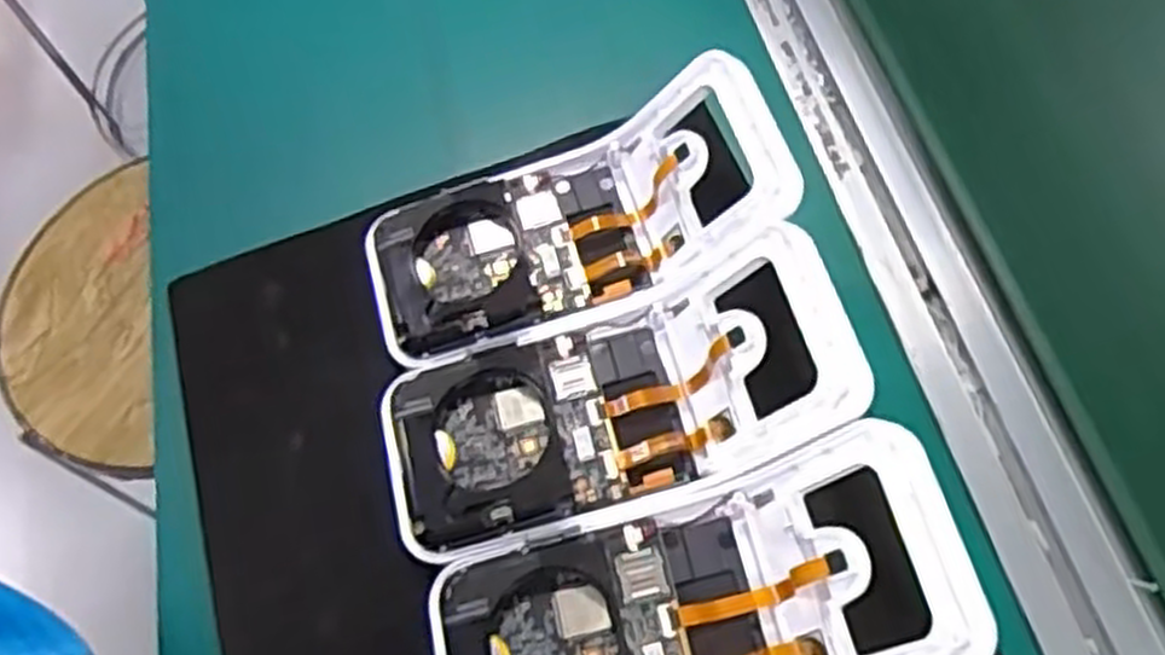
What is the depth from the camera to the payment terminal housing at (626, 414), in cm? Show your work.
Opposite edges: (396, 504), (849, 318)
Real span across the line of sight ≈ 18.2 cm
Apparent span = √((849 - 396)² + (504 - 318)²) = 490 px
Focal length ≈ 940 px
Distance from the camera = focal length · real span / apparent span = 940 · 18.2 / 490 = 34.9 cm
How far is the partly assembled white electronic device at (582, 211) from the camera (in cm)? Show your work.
Opposite edges: (381, 324), (780, 128)
Real span across the line of sight ≈ 18.1 cm
Apparent span = √((780 - 381)² + (324 - 128)²) = 445 px
Distance from the camera = focal length · real span / apparent span = 940 · 18.1 / 445 = 38.2 cm
